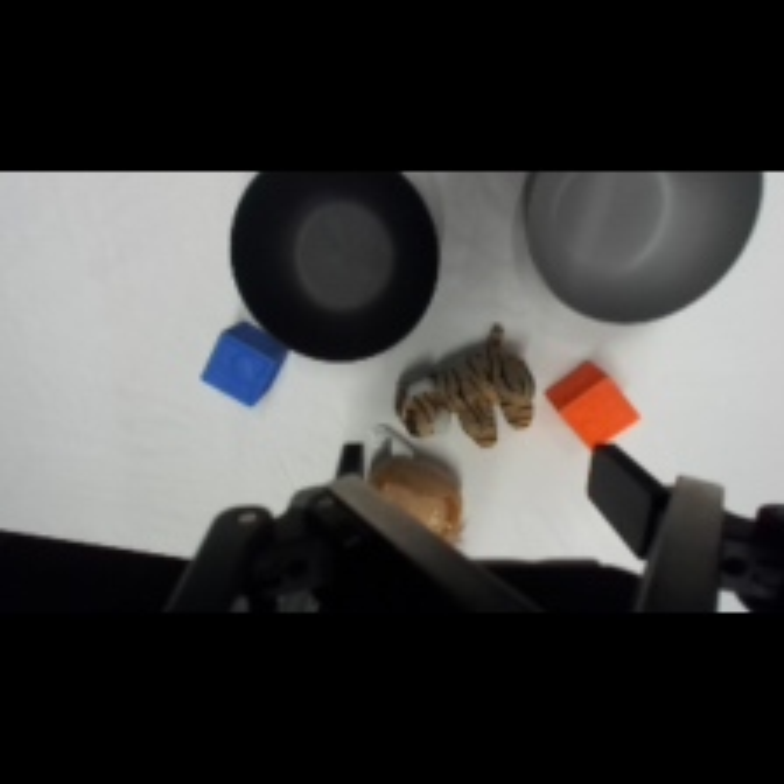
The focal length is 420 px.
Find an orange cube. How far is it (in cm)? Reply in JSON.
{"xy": [593, 404], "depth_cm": 40.1}
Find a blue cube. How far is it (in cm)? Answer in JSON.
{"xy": [243, 365], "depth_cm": 39.8}
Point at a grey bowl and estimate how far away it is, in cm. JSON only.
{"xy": [642, 239], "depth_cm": 39.2}
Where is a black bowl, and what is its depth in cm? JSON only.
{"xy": [334, 260], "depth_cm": 41.0}
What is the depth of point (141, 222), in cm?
40.5
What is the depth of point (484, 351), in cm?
40.6
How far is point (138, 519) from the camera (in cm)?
52.0
